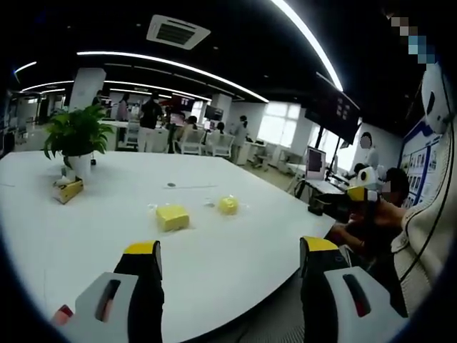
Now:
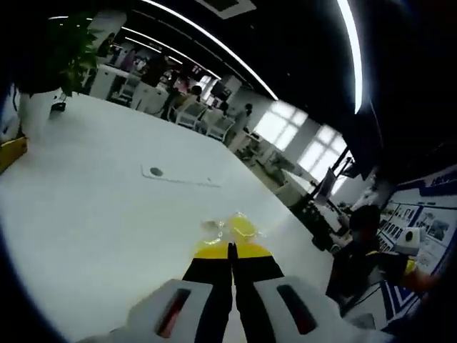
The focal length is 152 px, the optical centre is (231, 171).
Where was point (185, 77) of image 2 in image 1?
[178, 111]
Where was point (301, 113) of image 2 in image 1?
[294, 106]
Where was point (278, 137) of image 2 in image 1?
[281, 136]
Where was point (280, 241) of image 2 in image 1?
[268, 210]
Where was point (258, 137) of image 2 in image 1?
[262, 143]
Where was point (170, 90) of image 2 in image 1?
[168, 127]
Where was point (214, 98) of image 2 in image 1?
[210, 121]
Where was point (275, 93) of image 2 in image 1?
[264, 97]
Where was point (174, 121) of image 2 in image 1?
[180, 152]
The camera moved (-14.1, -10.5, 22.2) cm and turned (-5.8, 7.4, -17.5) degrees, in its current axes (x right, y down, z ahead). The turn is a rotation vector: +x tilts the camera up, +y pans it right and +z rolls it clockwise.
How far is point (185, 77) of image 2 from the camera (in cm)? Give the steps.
Match in image 1: (178, 111)
Lens distortion: too large to triangulate
Depth by eye: about 285.3 cm
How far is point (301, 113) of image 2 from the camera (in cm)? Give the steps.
Match in image 1: (294, 106)
Lens distortion: too large to triangulate
Depth by eye: about 487.8 cm
